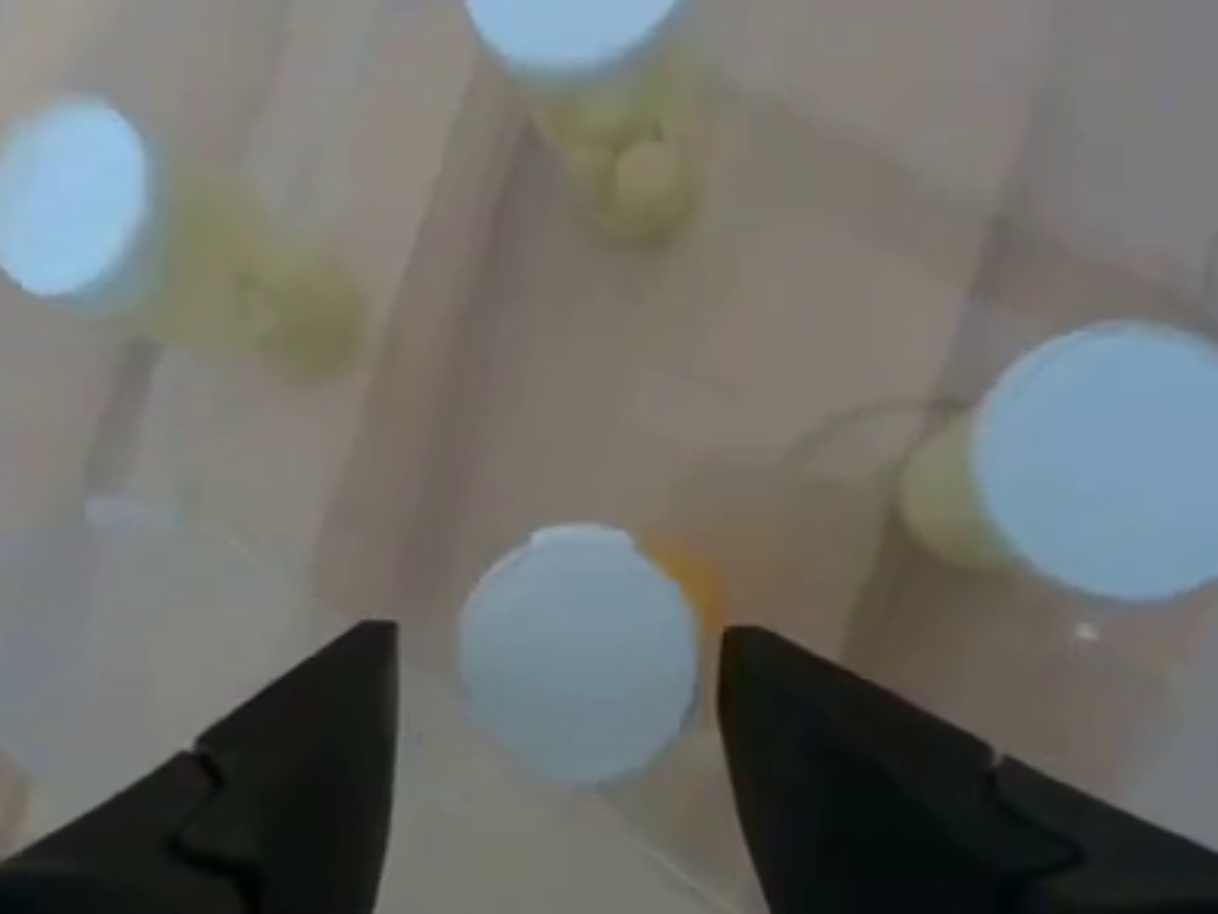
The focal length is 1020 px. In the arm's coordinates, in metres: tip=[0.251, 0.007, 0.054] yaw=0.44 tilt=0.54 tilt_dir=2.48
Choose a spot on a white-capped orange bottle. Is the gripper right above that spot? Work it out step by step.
White-capped orange bottle: at (574, 658)
Going straight down, the gripper lands at: (575, 681)
Offset right in the image: about 0.000 m
Offset up in the image: about 0.002 m
Image right, in the arm's axes = (cos(yaw), sin(yaw)) = (cos(0.44), sin(0.44)) = (0.905, 0.426)
Image up, in the arm's axes = (-sin(yaw), cos(yaw)) = (-0.426, 0.905)
Move = offset right * image right + offset up * image up = 0.000 * (0.905, 0.426) + 0.002 * (-0.426, 0.905) = (-0.001, 0.002) m
Goal = tip + move = (0.251, 0.007) + (-0.001, 0.002) = (0.250, 0.009) m
Distance to move = sqrt((-0.001)^2 + 0.002^2) = 0.002 m
Lined up (within 0.02 m)? 0.002 < 0.02, so yes
